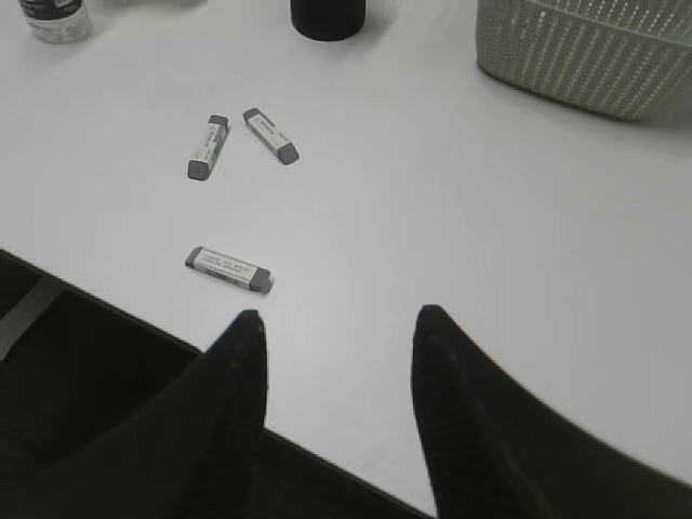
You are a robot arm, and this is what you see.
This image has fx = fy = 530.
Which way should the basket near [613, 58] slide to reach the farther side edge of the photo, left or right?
left
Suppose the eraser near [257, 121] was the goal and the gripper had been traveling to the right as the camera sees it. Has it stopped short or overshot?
overshot
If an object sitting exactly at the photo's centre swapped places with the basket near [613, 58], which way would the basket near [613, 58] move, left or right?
left
